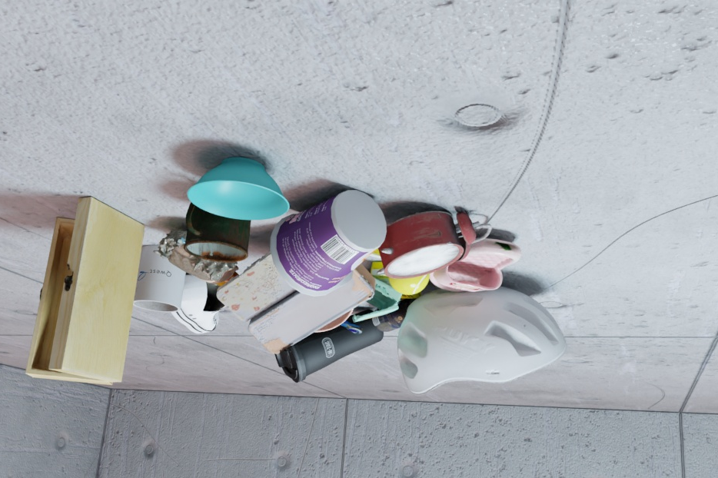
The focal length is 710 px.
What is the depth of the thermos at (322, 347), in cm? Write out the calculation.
Opposite edges: (281, 369), (373, 322)
Physical span parallel to the image plane ≈ 21.5 cm
Apparent span = √((373 - 281)² + (369 - 322)²) = 103 px
Distance = focal length · physical span / apparent span = 710 · 21.5 / 103 = 148.2 cm
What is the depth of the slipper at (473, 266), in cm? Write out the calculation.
Opposite edges: (447, 291), (513, 243)
Physical span parallel to the image plane ≈ 12.4 cm
Apparent span = √((513 - 447)² + (291 - 243)²) = 82 px
Distance = focal length · physical span / apparent span = 710 · 12.4 / 82 = 107.4 cm
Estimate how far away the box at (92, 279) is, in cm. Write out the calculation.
Opposite edges: (102, 202), (73, 381)
Physical span parallel to the image plane ≈ 27.2 cm
Apparent span = √((102 - 73)² + (381 - 202)²) = 181 px
Distance = focal length · physical span / apparent span = 710 · 27.2 / 181 = 106.7 cm
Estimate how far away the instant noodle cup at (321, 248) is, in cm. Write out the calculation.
Opposite edges: (276, 269), (384, 215)
Physical span parallel to the image plane ≈ 15.8 cm
Apparent span = √((384 - 276)² + (269 - 215)²) = 121 px
Distance = focal length · physical span / apparent span = 710 · 15.8 / 121 = 92.7 cm
